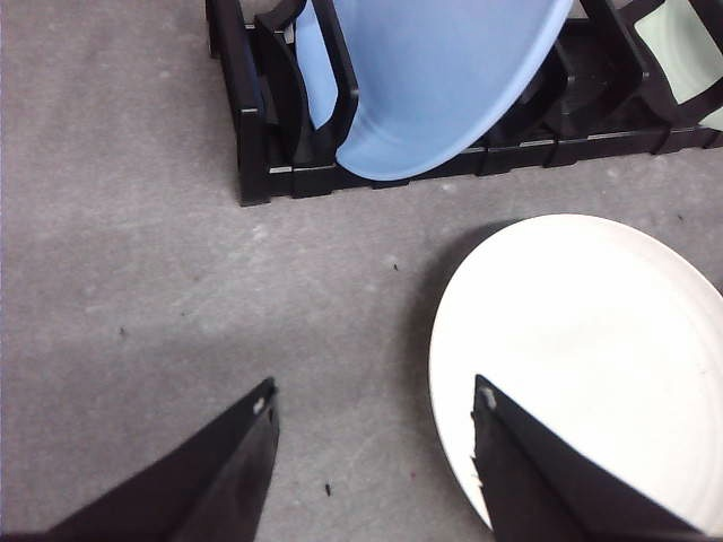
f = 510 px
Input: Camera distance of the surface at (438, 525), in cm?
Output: Roughly 25.3 centimetres.
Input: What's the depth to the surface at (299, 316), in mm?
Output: Approximately 277 millimetres.
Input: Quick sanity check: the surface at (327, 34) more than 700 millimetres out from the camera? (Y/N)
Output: N.
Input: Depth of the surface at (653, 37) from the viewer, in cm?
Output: I'd say 39.1 centimetres.
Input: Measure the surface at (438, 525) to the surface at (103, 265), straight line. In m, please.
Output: 0.212 metres or so.
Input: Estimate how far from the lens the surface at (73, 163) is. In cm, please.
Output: 28.0 centimetres from the camera.
